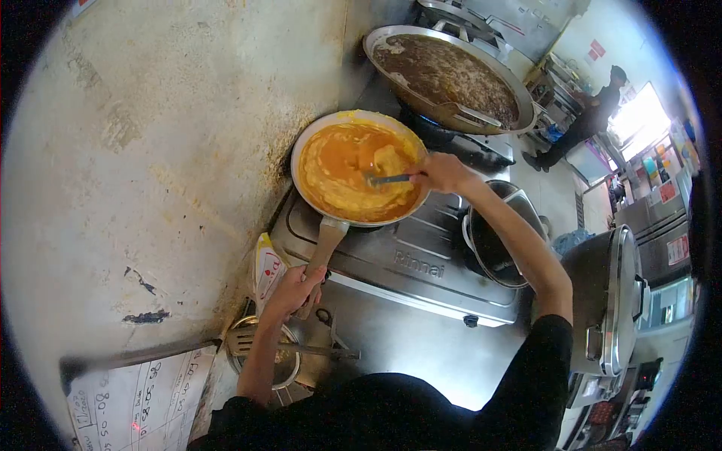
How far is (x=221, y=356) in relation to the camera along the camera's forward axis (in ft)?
1.465

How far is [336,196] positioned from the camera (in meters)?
0.477

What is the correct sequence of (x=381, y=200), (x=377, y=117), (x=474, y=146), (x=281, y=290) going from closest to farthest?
1. (x=281, y=290)
2. (x=381, y=200)
3. (x=377, y=117)
4. (x=474, y=146)

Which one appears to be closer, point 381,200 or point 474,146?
point 381,200

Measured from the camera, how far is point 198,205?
0.245 meters

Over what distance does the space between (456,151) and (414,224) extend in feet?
1.518

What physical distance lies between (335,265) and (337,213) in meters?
0.137

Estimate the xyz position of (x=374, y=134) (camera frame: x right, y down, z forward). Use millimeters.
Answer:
(56, -233, 548)

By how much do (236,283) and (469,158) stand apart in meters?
0.884

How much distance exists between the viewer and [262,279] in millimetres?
378

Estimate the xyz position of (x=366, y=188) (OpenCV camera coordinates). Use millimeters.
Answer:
(30, -81, 485)

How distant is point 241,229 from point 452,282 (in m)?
0.486

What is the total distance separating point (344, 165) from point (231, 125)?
0.295 m

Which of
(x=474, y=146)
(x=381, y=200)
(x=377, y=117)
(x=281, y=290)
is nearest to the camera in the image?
(x=281, y=290)

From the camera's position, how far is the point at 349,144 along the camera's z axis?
53.4 cm

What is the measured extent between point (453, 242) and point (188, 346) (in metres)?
0.610

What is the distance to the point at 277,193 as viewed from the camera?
50.1 centimetres

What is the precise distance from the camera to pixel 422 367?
22.40 inches

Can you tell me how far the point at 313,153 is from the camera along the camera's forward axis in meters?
0.501

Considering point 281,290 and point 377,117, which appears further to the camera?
point 377,117

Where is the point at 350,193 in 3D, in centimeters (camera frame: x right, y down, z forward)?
(-0.3, -7.0, 47.9)

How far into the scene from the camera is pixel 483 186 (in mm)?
305
